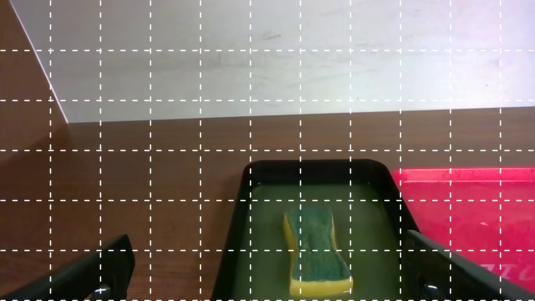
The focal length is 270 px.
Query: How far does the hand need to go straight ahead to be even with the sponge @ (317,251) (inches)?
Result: ~4.8 in
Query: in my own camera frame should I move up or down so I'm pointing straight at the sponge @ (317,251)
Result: Down
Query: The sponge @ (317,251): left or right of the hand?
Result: Right
